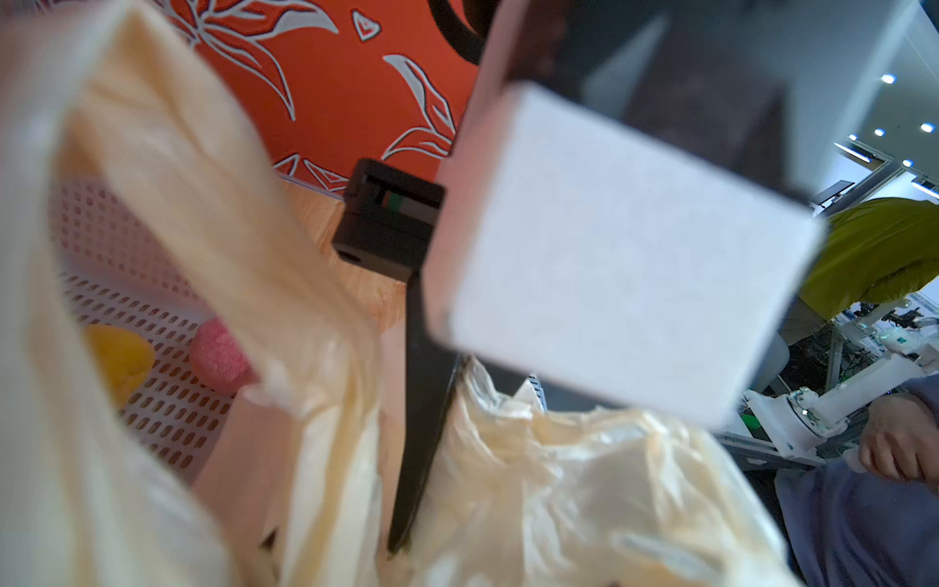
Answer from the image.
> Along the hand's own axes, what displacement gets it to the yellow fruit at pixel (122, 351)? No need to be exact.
Left by 29 cm, down by 8 cm, forward by 15 cm
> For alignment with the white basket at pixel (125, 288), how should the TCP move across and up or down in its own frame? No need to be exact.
Left by 37 cm, down by 7 cm
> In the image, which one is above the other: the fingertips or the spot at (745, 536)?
The fingertips
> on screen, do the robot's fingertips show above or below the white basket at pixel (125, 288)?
Below
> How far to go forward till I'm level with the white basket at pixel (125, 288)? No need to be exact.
25 cm
